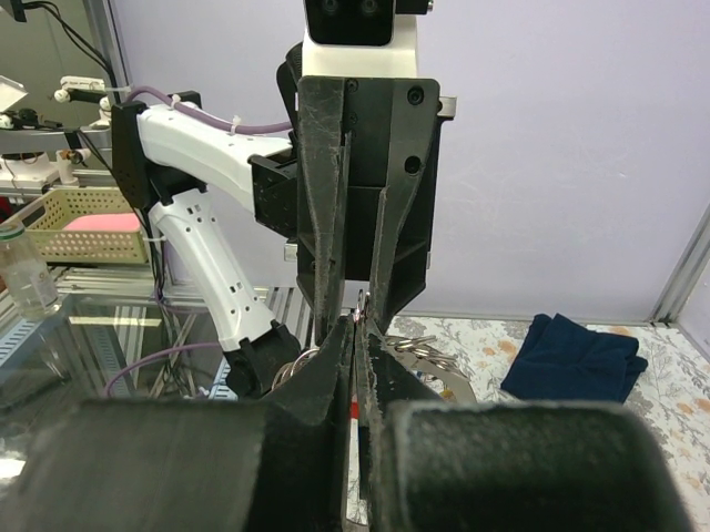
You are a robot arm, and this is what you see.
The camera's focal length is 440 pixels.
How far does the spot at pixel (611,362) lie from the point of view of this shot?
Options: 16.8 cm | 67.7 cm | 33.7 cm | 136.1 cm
67.7 cm

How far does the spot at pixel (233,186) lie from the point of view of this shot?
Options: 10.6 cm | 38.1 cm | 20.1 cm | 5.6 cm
38.1 cm

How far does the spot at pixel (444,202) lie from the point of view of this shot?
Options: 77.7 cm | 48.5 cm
77.7 cm

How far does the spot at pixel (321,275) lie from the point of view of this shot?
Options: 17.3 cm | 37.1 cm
17.3 cm

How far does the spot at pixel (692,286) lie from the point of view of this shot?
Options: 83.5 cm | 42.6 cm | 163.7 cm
83.5 cm

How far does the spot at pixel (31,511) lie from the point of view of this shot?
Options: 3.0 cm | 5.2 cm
3.0 cm

